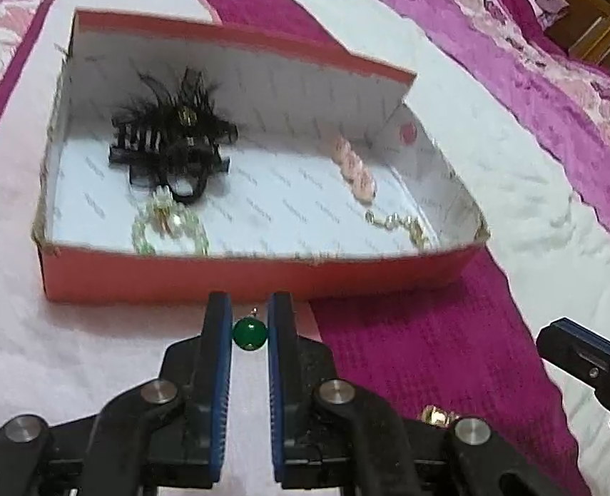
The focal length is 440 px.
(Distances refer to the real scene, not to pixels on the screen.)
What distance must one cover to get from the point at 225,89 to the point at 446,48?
2.008ft

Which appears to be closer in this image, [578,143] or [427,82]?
[427,82]

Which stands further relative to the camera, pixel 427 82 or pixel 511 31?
pixel 511 31

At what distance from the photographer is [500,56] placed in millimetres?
904

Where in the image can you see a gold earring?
(440,416)

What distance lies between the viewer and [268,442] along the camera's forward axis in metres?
0.190

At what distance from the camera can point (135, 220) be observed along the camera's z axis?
240 mm

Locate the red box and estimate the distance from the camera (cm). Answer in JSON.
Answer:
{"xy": [255, 278], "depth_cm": 21.5}

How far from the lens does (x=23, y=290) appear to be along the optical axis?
0.610 feet

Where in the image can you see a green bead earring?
[251,334]

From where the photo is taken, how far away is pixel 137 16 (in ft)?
0.771

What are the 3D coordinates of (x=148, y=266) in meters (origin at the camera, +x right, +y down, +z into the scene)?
(-0.068, 0.009, 0.184)

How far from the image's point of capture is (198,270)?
0.641ft

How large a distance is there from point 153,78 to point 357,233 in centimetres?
18.1

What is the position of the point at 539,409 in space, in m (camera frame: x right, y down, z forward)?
(0.164, 0.114, 0.258)

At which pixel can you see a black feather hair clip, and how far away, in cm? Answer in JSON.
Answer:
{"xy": [173, 141], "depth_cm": 25.2}

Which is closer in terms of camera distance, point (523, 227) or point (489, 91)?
point (523, 227)

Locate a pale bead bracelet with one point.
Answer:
(169,232)

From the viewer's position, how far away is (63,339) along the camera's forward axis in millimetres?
181

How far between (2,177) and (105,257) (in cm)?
11.9

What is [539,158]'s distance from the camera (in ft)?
1.774

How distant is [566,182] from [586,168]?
0.139m

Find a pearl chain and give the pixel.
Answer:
(399, 221)
